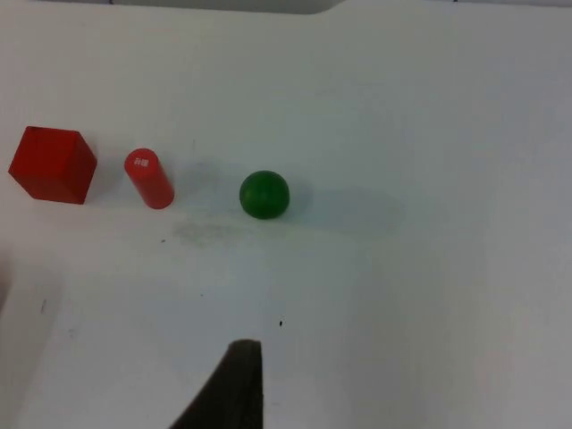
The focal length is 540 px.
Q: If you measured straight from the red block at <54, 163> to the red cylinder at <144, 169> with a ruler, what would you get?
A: About 8.2 centimeters.
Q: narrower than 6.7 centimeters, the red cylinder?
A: Yes.
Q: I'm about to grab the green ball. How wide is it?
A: About 4.3 centimeters.
